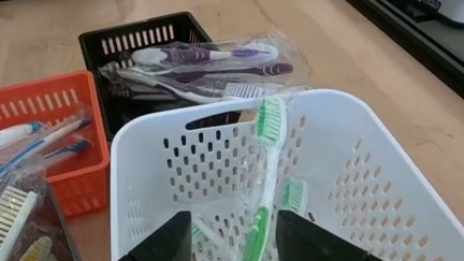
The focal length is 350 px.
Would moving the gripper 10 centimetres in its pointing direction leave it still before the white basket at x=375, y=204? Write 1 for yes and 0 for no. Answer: 0
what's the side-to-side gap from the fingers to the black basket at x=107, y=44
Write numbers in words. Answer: Ten centimetres to the left.
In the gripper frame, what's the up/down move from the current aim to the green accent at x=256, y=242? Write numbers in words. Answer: Four centimetres down.
